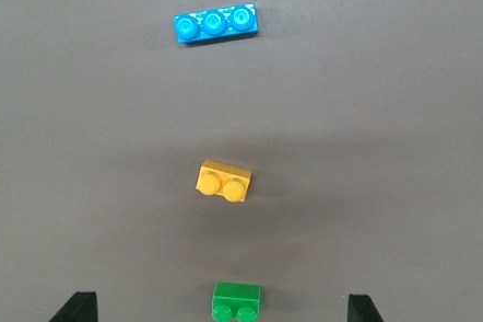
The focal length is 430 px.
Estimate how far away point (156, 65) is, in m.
0.533
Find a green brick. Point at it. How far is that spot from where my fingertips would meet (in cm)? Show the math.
Where the fingertips would meet: pixel (224, 303), depth: about 16.4 cm
Green brick: pixel (235, 303), depth: about 55.7 cm
Ahead = object depth - fingertip depth = 55.7 - 16.4 = 39.3 cm
Right of the fingertips: about -1.1 cm
Down from the fingertips: about 15.0 cm
Straight-line distance = sqrt(ahead^2 + right^2 + down^2) = sqrt(39.3^2 + (-1.1)^2 + 15.0^2) = 42.1 cm
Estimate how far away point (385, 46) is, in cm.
51.8
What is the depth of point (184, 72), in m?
0.534
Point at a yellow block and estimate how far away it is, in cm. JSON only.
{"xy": [224, 183], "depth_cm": 51.7}
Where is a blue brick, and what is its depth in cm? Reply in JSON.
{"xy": [216, 23], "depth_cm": 47.3}
